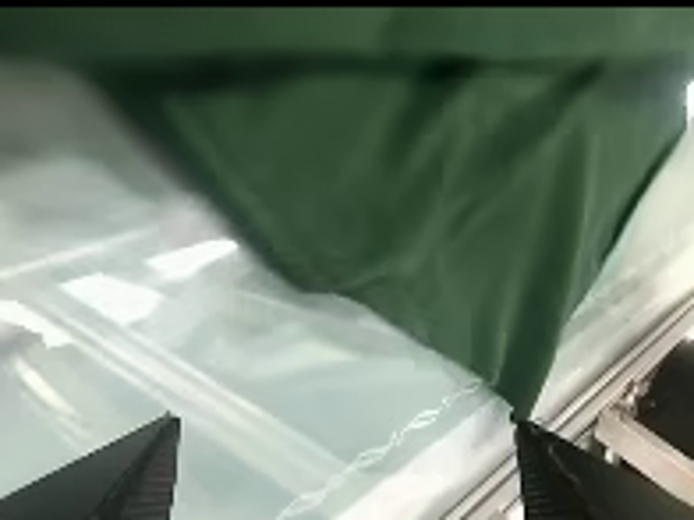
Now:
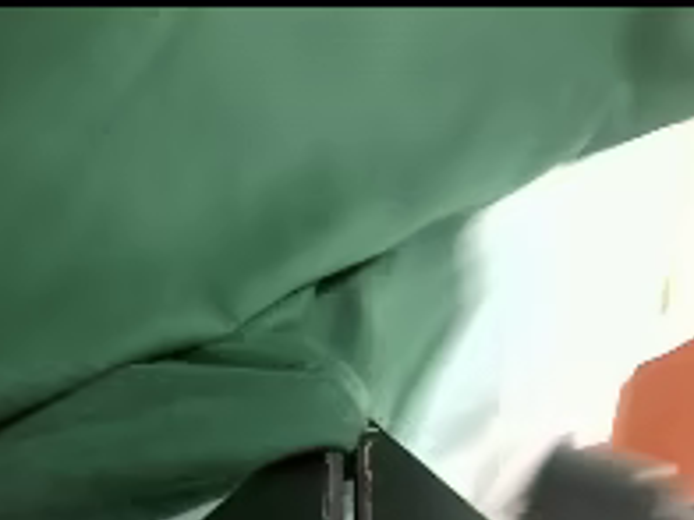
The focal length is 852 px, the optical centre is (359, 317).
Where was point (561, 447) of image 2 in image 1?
[680, 347]
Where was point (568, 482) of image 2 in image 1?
[685, 378]
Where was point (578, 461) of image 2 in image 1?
out of view
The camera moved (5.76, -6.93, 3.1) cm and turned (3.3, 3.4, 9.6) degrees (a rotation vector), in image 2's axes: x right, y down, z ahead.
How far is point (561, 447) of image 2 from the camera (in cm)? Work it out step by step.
Match in image 1: (680, 347)
Lens distortion: small
Without the rotation = (680, 347) rotated by (-3.3, -3.4, -9.6) degrees = (629, 346)
Disparity in y = 346 − 447 = -101 px
Pixels from centre = 346 − 317 = 29 px
Depth = (focal length × move down − pixels from centre × move ahead) ÷ disparity = (852 × (-6.93) − 29 × 3.1) ÷ (-101) = (-5904.36 − 89.9) ÷ (-101) = -5994.26 ÷ (-101) = 59.3 cm
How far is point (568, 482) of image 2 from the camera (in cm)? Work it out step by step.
Match in image 1: (685, 378)
Lens distortion: small
Without the rotation = (685, 378) rotated by (-3.3, -3.4, -9.6) degrees = (639, 375)
Disparity in y = 375 − 482 = -107 px
Pixels from centre = 375 − 317 = 58 px
Depth = (focal length × move down − pixels from centre × move ahead) ÷ disparity = (852 × (-6.93) − 58 × 3.1) ÷ (-107) = (-5904.36 − 179.8) ÷ (-107) = -6084.16 ÷ (-107) = 56.9 cm
